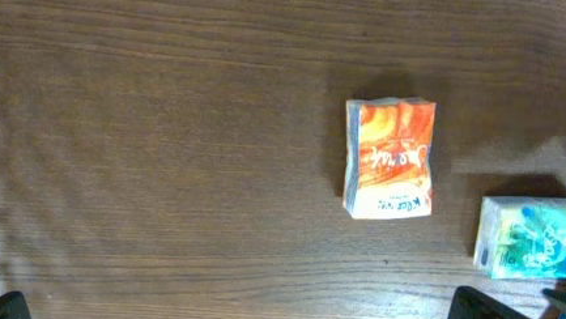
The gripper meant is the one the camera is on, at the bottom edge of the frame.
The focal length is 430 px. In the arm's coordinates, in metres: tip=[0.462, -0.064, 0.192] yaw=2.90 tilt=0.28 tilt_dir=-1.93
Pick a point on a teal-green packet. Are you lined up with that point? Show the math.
Teal-green packet: pixel (539, 233)
Spot straight below the gripper: (231, 159)
Error right in the picture ≈ 0.203 m
Error up in the picture ≈ -0.043 m
Picture right, in the arm's axes = (cos(yaw), sin(yaw)) = (cos(2.90), sin(2.90)) = (-0.971, 0.239)
Picture up, in the arm's axes = (-sin(yaw), cos(yaw)) = (-0.239, -0.971)
Move = error right × picture right + error up × picture up = 0.203 × (-0.971, 0.239) + (-0.043) × (-0.239, -0.971) = (-0.187, 0.090) m
Goal = tip + move = (0.462, -0.064) + (-0.187, 0.090) = (0.275, 0.026) m
Length of the move = √((-0.187)² + 0.090²) = 0.208 m
Lined up (within 0.02 m)? 0.208 ≥ 0.02, so no
